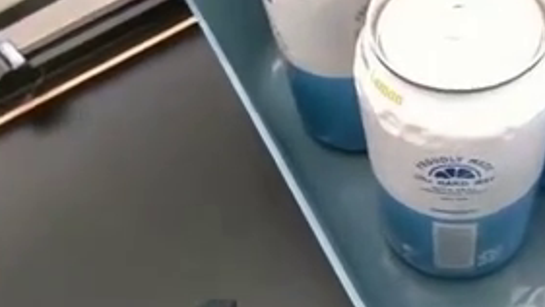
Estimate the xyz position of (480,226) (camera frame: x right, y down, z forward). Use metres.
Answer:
(0.074, 0.026, 0.216)

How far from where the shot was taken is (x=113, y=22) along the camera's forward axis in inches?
15.03

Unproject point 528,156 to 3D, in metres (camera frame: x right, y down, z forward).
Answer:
(0.080, 0.001, 0.190)

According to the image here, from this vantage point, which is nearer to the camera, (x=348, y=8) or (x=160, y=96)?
(x=348, y=8)

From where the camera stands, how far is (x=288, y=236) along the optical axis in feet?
0.980

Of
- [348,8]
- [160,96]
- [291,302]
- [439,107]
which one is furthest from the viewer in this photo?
[160,96]

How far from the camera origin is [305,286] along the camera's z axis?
0.282 meters

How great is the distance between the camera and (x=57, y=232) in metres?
0.332

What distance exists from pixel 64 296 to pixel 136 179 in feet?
0.224

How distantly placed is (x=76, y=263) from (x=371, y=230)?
0.480 feet

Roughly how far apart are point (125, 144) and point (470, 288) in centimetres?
19.9

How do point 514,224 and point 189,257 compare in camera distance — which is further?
point 189,257

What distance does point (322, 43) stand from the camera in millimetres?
244

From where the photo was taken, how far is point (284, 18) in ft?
0.801

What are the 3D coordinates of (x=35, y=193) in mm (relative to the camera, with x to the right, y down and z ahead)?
(-124, 22, 348)

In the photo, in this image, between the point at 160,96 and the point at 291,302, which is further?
the point at 160,96

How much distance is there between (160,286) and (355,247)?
0.095m

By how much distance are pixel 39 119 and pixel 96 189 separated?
66 millimetres

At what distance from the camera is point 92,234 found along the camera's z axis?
0.326 meters

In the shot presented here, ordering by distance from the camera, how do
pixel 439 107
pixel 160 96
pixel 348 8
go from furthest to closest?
1. pixel 160 96
2. pixel 348 8
3. pixel 439 107

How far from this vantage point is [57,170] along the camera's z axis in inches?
13.96

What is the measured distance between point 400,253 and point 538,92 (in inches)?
4.44

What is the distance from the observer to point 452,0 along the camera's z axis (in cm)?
18.5
